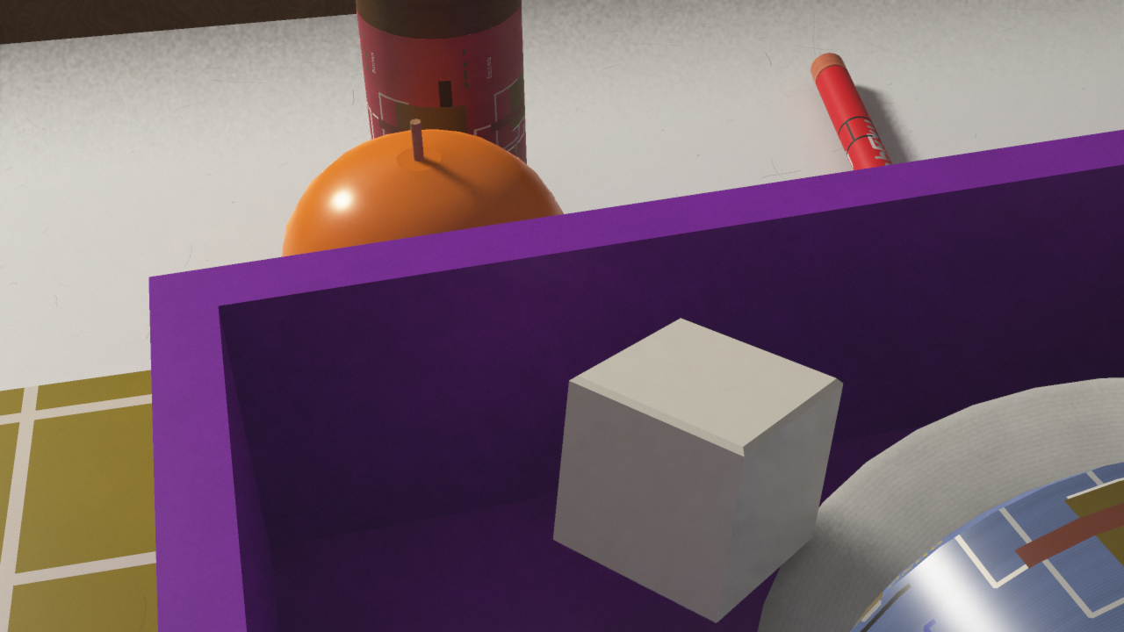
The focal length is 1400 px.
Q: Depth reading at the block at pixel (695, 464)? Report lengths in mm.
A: about 228 millimeters
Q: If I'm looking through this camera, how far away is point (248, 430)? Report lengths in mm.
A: about 301 millimeters
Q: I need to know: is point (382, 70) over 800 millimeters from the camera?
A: no
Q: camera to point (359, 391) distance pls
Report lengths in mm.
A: about 301 millimeters
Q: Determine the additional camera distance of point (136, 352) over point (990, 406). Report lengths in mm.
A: about 104 millimeters
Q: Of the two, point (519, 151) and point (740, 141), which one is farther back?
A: point (740, 141)
